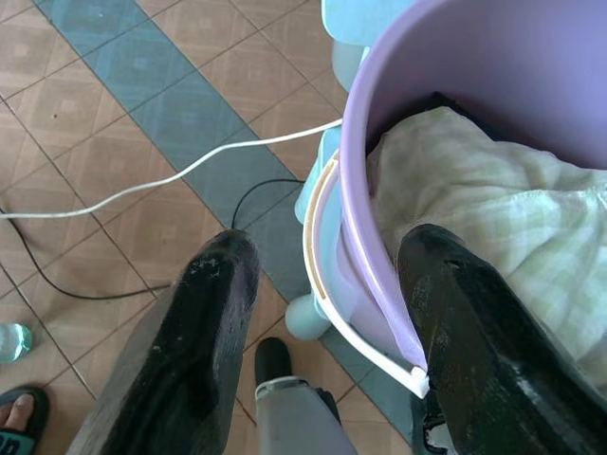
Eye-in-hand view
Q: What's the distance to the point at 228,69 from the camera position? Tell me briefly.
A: The depth of the point at 228,69 is 92.7cm.
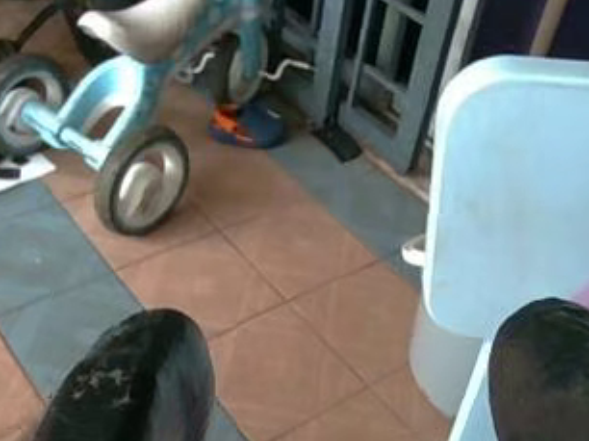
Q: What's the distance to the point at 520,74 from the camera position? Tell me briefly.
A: The depth of the point at 520,74 is 45.3cm.
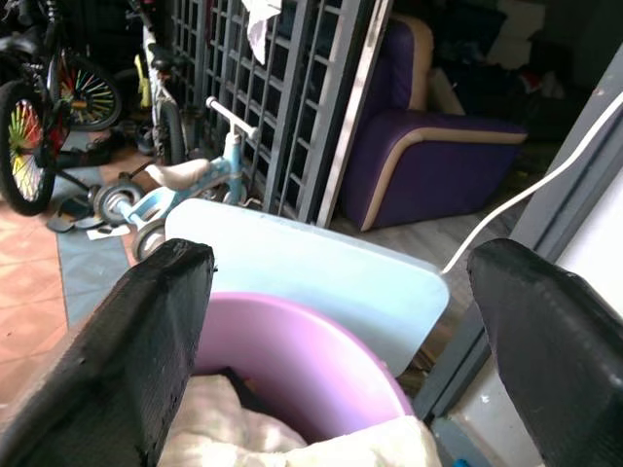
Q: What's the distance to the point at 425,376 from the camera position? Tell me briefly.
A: The depth of the point at 425,376 is 104.8cm.
